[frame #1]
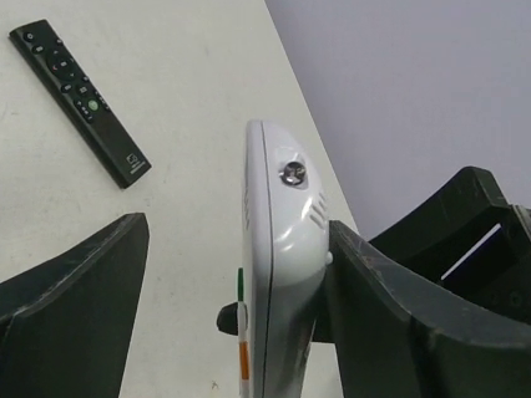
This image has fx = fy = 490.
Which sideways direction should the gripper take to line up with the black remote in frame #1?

left

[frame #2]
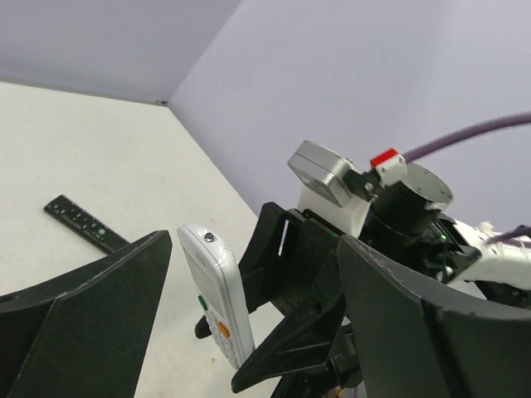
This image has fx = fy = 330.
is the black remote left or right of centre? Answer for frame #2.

left

